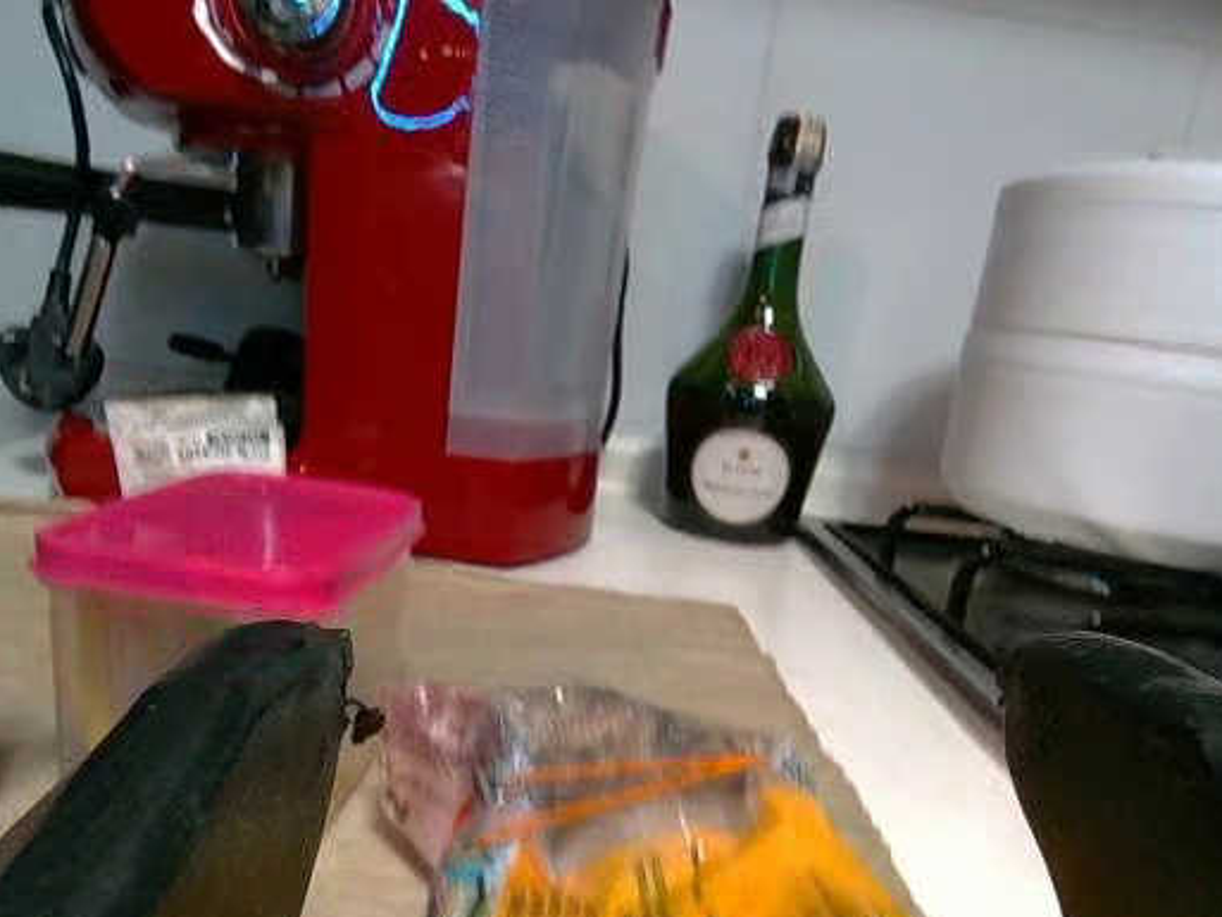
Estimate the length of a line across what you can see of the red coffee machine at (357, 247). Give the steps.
Physical size ≈ 23.2 cm
Endpoints: (97, 207), (617, 288)
Size in the image = √((617 - 97)² + (288 - 207)²) = 526 px
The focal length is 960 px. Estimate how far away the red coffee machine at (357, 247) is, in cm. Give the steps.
Depth = focal length × physical size / size in the image = 960 × 23.2 / 526 = 42.3 cm
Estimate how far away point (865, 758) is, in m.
0.304
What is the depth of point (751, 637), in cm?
39.5
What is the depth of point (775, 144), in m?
0.531
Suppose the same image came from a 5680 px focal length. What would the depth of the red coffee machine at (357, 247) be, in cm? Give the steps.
Depth = focal length × physical size / size in the image = 5680 × 23.2 / 526 = 250.5 cm
